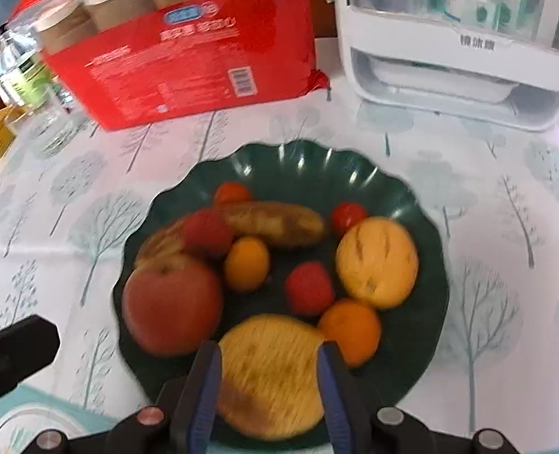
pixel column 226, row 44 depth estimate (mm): 291
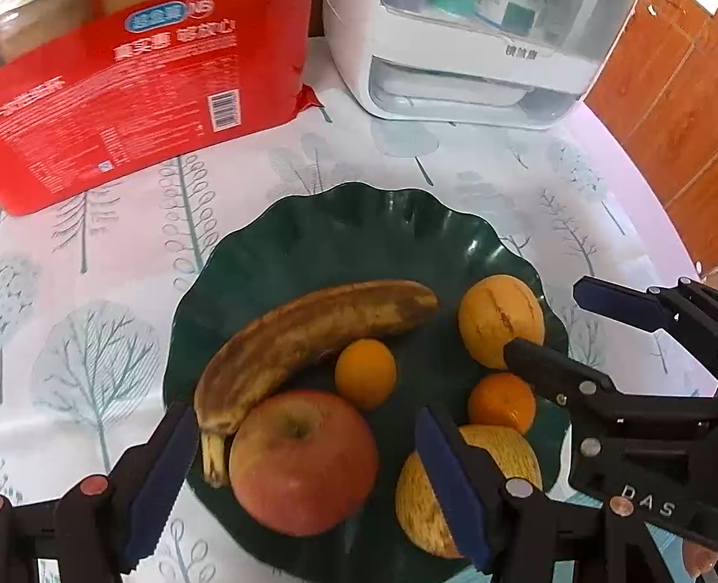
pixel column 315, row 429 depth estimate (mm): 146
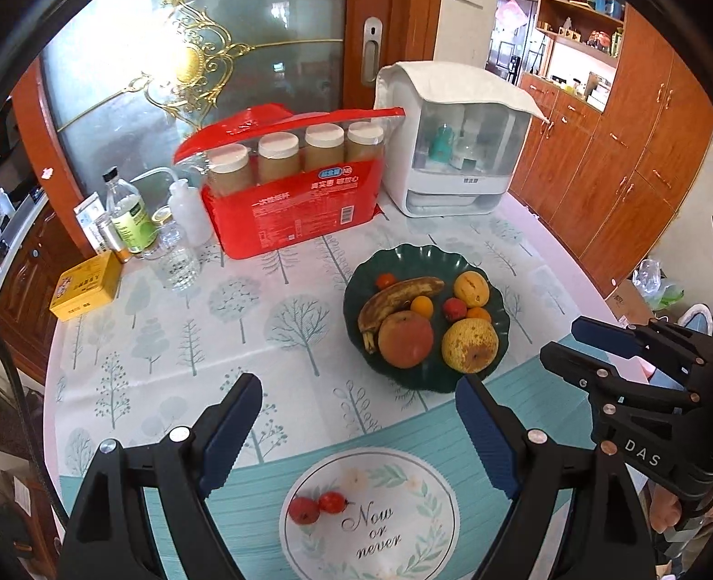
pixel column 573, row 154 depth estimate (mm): 1236
